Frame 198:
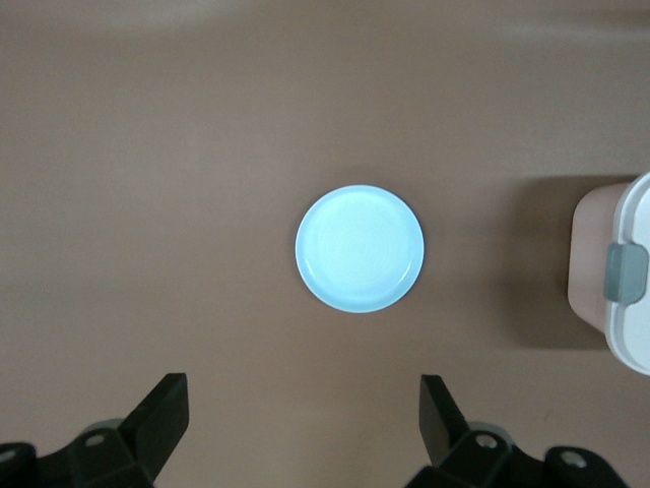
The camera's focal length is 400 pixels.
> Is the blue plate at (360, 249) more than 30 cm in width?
no
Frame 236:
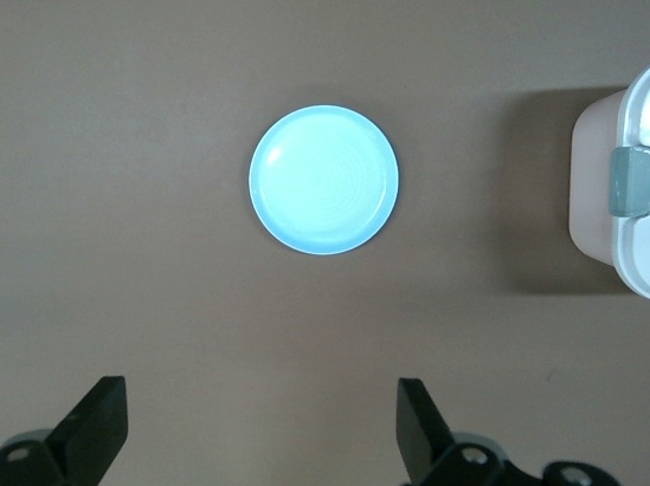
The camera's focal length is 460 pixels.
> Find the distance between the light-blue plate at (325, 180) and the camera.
That's 58.5 cm.
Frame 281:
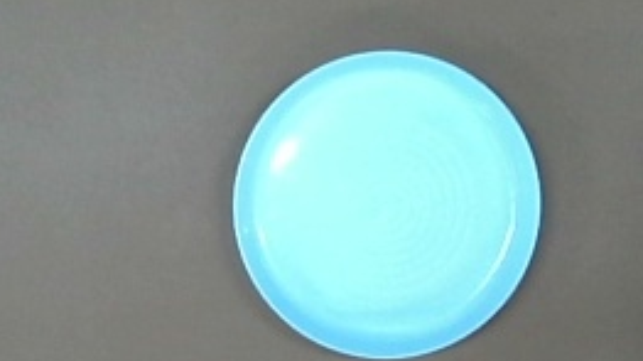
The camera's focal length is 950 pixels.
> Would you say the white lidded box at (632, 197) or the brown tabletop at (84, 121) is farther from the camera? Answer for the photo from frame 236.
The brown tabletop lies farther out.
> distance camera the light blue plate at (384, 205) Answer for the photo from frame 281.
58.9 cm or so.
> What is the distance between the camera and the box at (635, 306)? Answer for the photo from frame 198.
42.6 cm.
